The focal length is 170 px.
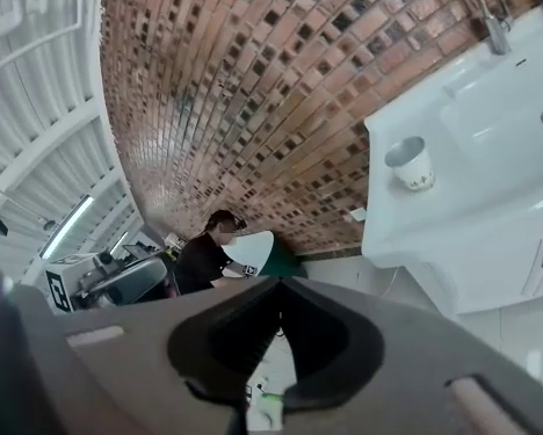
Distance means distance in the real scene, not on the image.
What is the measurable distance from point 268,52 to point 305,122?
0.977ft

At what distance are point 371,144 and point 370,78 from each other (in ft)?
0.726

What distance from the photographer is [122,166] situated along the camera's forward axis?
210.0cm

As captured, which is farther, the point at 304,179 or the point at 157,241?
the point at 157,241

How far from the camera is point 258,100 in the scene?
24.42 inches

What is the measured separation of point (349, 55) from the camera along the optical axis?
14.30 inches

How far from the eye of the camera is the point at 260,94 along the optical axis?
23.45 inches

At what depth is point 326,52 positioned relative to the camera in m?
0.385

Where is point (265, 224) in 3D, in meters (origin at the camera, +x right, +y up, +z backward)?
(-0.053, -0.059, -1.462)

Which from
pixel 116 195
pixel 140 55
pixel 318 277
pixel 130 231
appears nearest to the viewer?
pixel 140 55

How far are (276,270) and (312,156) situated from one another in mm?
892

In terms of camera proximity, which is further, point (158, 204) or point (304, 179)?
point (158, 204)

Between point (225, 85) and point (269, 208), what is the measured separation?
81.7 centimetres

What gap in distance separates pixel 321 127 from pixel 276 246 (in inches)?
38.18

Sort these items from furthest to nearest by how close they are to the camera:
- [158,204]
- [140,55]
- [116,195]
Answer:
[116,195]
[158,204]
[140,55]

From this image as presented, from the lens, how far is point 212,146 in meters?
0.965

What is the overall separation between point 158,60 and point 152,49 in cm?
7.3

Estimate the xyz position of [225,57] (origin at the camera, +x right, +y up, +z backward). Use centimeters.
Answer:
(-19.2, 61.6, -50.8)

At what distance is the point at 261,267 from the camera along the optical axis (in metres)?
1.247

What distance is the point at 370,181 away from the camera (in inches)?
14.32

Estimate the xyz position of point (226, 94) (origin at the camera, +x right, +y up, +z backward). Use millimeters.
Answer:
(-206, 536, -650)

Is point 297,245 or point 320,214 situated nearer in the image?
point 320,214

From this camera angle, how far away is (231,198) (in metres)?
1.358
